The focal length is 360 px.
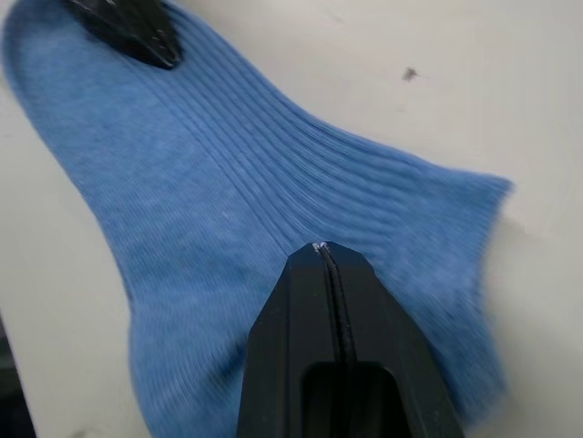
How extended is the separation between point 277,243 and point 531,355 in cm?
6.8

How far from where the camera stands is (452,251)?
8.8 centimetres

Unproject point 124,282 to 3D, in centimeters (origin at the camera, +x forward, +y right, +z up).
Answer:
(10.4, -4.9, -1.9)

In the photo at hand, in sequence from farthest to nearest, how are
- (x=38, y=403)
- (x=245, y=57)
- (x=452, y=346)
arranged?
1. (x=245, y=57)
2. (x=38, y=403)
3. (x=452, y=346)

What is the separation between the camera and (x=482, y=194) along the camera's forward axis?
94 mm

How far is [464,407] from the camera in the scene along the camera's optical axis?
0.224 feet

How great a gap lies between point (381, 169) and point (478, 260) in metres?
0.035

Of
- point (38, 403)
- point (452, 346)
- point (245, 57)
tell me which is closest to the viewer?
point (452, 346)

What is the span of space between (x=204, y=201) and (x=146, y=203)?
1.9 centimetres

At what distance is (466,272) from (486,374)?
2.2cm

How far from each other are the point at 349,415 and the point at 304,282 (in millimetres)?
25

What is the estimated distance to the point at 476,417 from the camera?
0.239 feet

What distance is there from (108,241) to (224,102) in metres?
0.064

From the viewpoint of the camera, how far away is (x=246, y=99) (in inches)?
5.16

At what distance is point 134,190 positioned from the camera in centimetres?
11.7

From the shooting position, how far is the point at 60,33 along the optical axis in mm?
157

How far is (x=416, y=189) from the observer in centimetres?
9.8

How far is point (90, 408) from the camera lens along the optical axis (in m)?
0.092

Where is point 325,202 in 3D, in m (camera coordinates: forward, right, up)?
(0.105, 0.010, 0.004)

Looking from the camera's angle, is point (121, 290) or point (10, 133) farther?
point (10, 133)

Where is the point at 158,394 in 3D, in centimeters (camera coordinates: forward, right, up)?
(8.3, -3.1, -4.2)

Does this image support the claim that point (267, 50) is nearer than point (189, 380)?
No

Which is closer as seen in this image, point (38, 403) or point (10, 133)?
point (38, 403)
